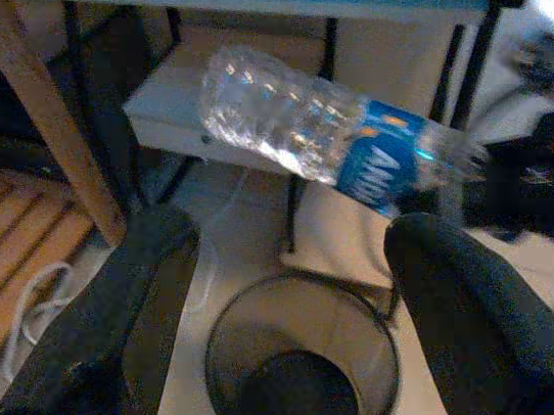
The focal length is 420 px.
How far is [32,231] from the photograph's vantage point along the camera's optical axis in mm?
802

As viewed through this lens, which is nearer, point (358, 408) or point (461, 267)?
point (461, 267)

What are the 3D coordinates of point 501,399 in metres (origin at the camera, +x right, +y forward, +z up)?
(0.034, 0.064, -0.029)

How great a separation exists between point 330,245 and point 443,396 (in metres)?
0.78

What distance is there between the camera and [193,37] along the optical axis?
860mm

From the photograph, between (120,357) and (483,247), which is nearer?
(120,357)

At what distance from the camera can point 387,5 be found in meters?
0.33

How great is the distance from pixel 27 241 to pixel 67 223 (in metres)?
0.08

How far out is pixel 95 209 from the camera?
0.81m

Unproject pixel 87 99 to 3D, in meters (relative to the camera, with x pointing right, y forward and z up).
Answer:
(-0.316, 0.672, 0.180)

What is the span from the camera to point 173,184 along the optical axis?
3.219ft

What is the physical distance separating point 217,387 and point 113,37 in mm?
669

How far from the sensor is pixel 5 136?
87.4cm

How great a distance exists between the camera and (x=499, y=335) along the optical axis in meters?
0.06

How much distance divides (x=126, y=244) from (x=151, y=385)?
2.6 cm

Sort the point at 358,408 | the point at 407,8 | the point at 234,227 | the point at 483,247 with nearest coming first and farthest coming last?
the point at 483,247, the point at 407,8, the point at 358,408, the point at 234,227

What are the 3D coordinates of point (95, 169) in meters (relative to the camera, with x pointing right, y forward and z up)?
(-0.339, 0.758, 0.072)

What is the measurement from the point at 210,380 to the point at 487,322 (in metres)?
0.55

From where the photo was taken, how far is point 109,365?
5.7 centimetres

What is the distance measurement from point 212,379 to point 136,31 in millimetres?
710

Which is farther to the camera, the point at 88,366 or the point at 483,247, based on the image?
the point at 483,247

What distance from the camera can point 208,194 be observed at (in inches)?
39.18

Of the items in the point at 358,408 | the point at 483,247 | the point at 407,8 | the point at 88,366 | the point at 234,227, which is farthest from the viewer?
the point at 234,227
